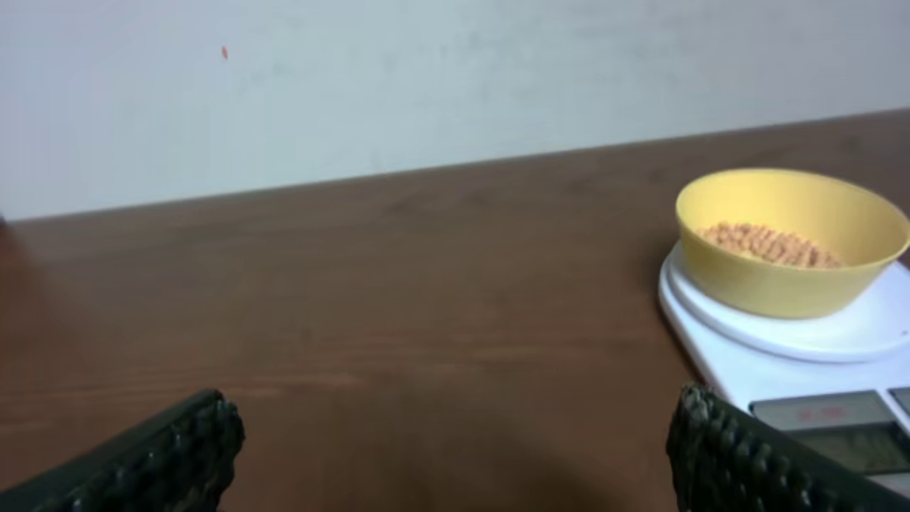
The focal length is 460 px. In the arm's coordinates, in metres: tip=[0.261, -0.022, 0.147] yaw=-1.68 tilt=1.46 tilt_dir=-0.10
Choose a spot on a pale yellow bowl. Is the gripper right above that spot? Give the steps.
Pale yellow bowl: pixel (814, 205)
Spot straight below the gripper: below the image
Gap right in the image ~ 0.236 m
Gap up in the image ~ 0.221 m
Image right, in the arm's axes = (cos(yaw), sin(yaw)) = (cos(-1.68), sin(-1.68)) = (-0.109, -0.994)
Image up, in the arm's axes = (-sin(yaw), cos(yaw)) = (0.994, -0.109)
Move = gap right * image right + gap up * image up = 0.236 * (-0.109, -0.994) + 0.221 * (0.994, -0.109) = (0.194, -0.259) m
New position = tip + move = (0.261, -0.022) + (0.194, -0.259) = (0.455, -0.281) m
Distance to move = sqrt(0.194**2 + (-0.259)**2) = 0.324 m
Lined up (within 0.02 m)? 0.324 >= 0.02, so no
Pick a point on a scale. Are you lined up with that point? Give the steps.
Scale: pixel (814, 374)
Spot straight below the gripper: below the image
Gap right in the image ~ 0.181 m
Gap up in the image ~ 0.112 m
Image right, in the arm's axes = (cos(yaw), sin(yaw)) = (cos(-1.68), sin(-1.68)) = (-0.109, -0.994)
Image up, in the arm's axes = (-sin(yaw), cos(yaw)) = (0.994, -0.109)
Move = gap right * image right + gap up * image up = 0.181 * (-0.109, -0.994) + 0.112 * (0.994, -0.109) = (0.092, -0.192) m
New position = tip + move = (0.261, -0.022) + (0.092, -0.192) = (0.353, -0.214) m
Distance to move = sqrt(0.092**2 + (-0.192)**2) = 0.213 m
Lined up (within 0.02 m)? 0.213 >= 0.02, so no
